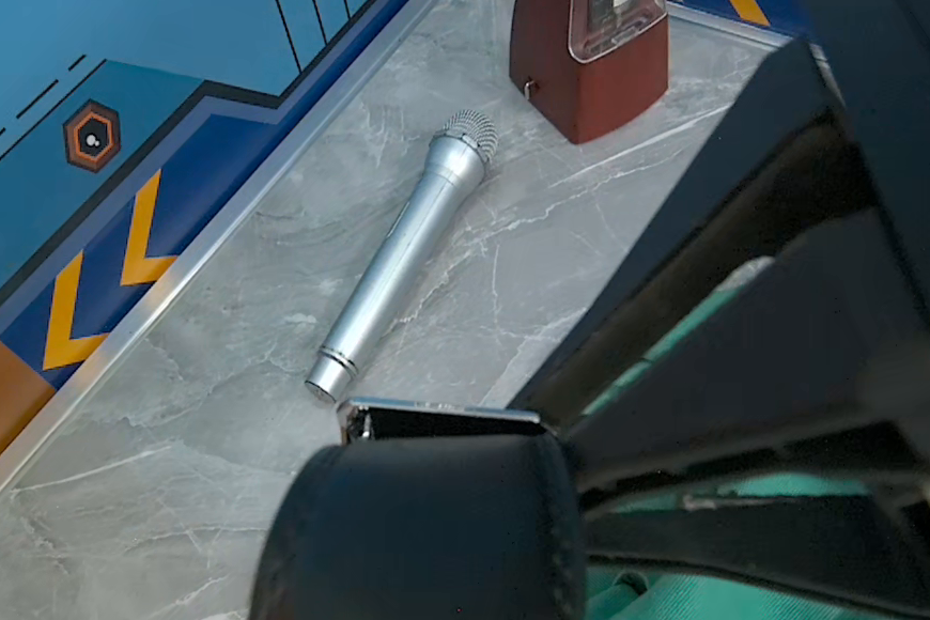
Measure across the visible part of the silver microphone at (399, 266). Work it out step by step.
Physical size ≈ 23.3 cm
Endpoints: (328, 399), (482, 113)
Size in pixels = sqrt((482 - 328)^2 + (399 - 113)^2) = 325 px
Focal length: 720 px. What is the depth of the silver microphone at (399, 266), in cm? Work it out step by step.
Distance = focal length * physical size / size in pixels = 720 * 23.3 / 325 = 51.6 cm
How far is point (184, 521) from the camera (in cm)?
47.0
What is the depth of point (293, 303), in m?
0.540
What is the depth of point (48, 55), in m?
0.447
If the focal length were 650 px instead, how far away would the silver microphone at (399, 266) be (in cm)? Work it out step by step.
Distance = focal length * physical size / size in pixels = 650 * 23.3 / 325 = 46.6 cm
